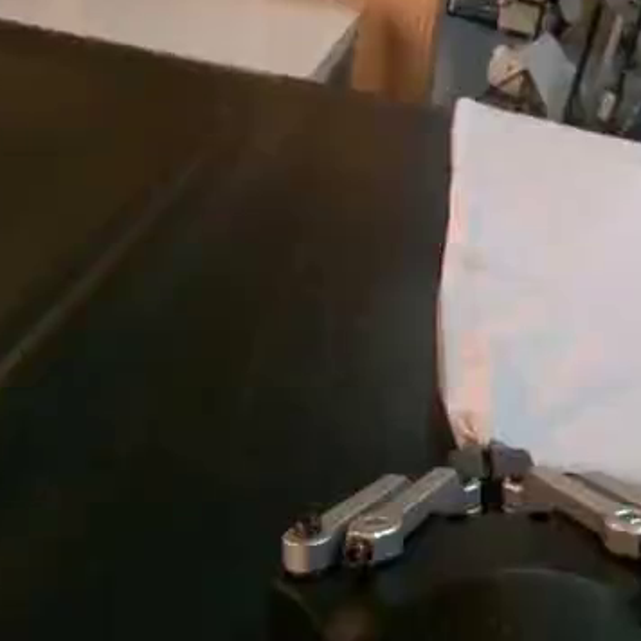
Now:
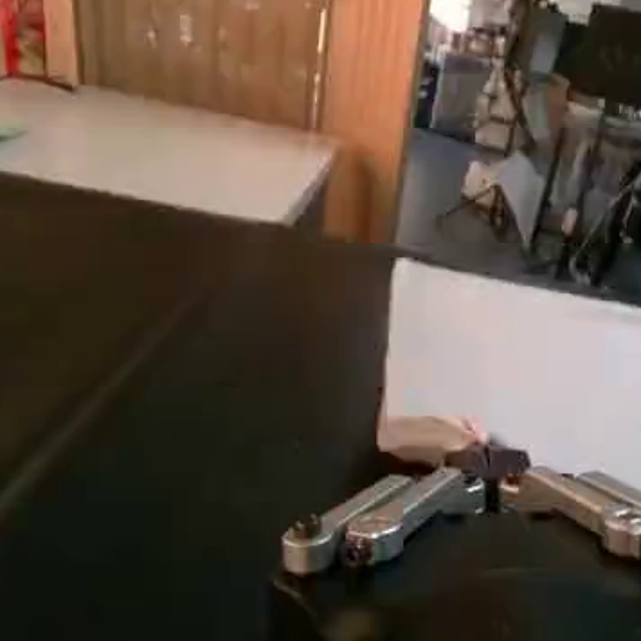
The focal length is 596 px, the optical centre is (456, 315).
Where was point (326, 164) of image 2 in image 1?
[354, 22]
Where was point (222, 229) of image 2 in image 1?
[242, 83]
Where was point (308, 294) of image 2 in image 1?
[349, 153]
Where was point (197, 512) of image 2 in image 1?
[242, 395]
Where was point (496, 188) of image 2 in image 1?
[523, 73]
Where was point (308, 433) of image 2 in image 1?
[368, 305]
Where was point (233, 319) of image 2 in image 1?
[264, 178]
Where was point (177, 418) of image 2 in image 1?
[207, 286]
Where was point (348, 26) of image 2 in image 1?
out of view
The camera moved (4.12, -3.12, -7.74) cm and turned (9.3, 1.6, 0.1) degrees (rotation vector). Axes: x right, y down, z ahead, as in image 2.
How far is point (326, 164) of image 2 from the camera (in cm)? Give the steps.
In image 1: (354, 22)
Lens distortion: small
Without the rotation = (354, 22) rotated by (-9.3, -1.6, -0.1) degrees = (343, 133)
Disparity in y = 133 − 164 = -31 px
Pixels from centre = 133 − 315 = -182 px
Depth = (focal length × move down − pixels from centre × move ahead) ÷ disparity = (596 × (-3.12) − (-182) × (-7.74)) ÷ (-31) = (-1859.52 − 1408.68) ÷ (-31) = -3268.2 ÷ (-31) = 105.4 cm
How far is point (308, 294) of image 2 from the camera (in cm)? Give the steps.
In image 1: (349, 153)
Lens distortion: small
Without the rotation = (349, 153) rotated by (-9.3, -1.6, -0.1) degrees = (335, 253)
Disparity in y = 253 − 294 = -41 px
Pixels from centre = 253 − 315 = -62 px
Depth = (focal length × move down − pixels from centre × move ahead) ÷ disparity = (596 × (-3.12) − (-62) × (-7.74)) ÷ (-41) = (-1859.52 − 479.88) ÷ (-41) = -2339.4 ÷ (-41) = 57.1 cm
